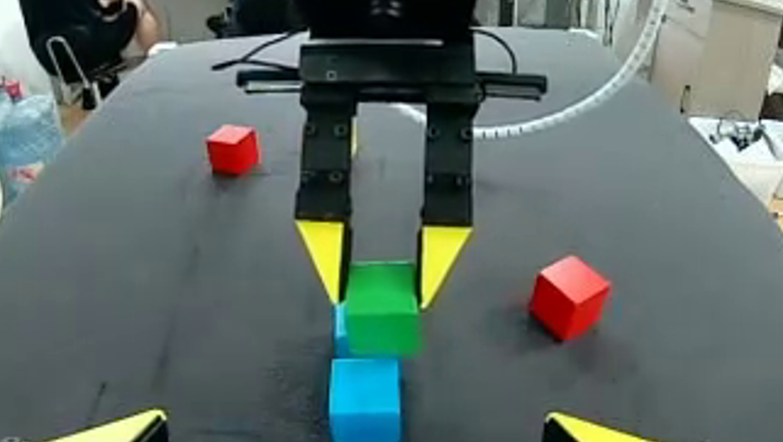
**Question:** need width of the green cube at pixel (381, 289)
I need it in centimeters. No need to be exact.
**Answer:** It measures about 3 centimeters.

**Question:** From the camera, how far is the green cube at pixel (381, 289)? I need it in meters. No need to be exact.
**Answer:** Estimated at 0.22 meters.

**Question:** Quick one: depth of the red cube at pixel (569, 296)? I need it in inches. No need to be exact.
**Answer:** Roughly 10 inches from the viewpoint.

